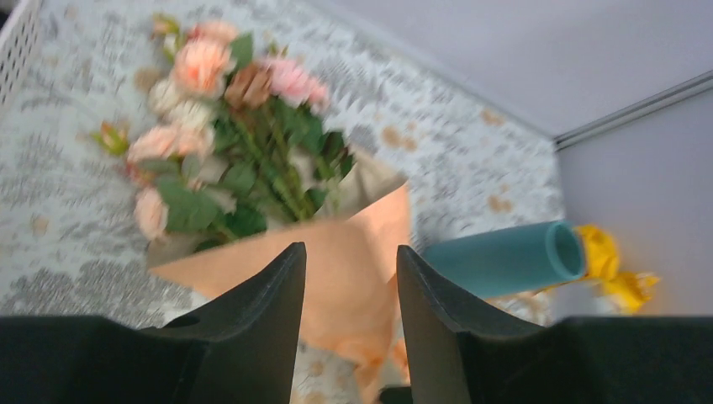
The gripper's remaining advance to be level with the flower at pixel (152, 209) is 14 centimetres.
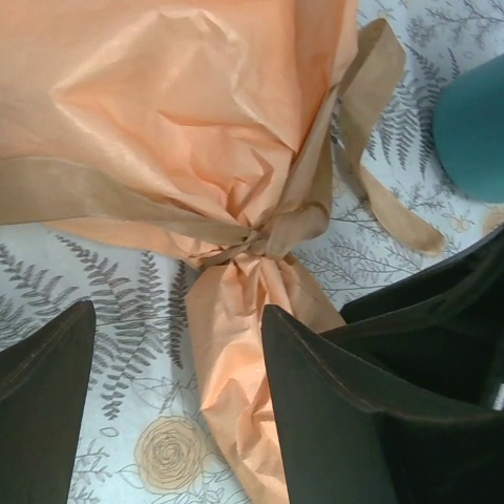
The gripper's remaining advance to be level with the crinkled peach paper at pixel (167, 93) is 9 centimetres.
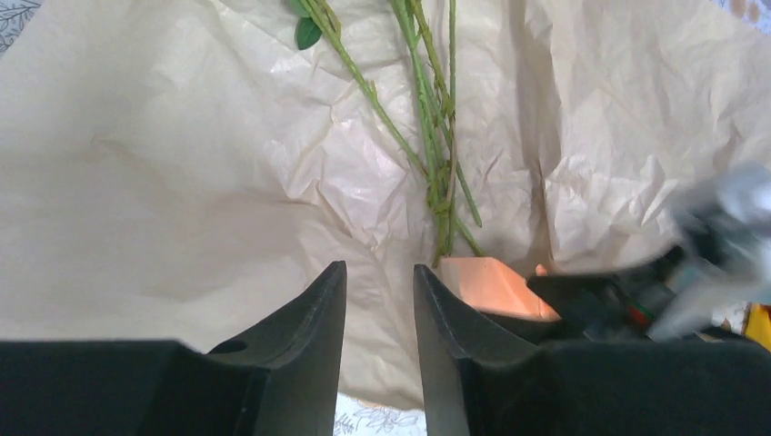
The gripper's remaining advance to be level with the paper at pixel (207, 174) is 12 centimetres.
